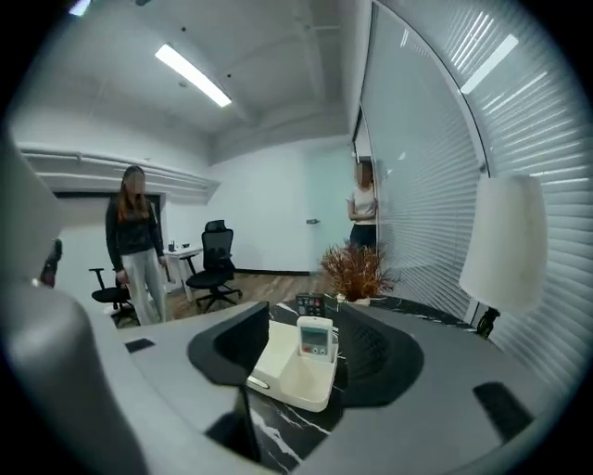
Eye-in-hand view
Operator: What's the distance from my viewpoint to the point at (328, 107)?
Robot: around 213cm
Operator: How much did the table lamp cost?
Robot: Can't tell from the photo
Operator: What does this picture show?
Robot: A wide-angle view of an office where a black gripper is above a dark marbled table with a white holder and a remote, while two people stand in the background.
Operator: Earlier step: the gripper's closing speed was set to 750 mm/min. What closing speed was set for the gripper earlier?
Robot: The closing speed was set to 750 mm/min.
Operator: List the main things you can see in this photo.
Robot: Gripper, white holder, remote, dried plant, lamp, office chairs, two people, blinds
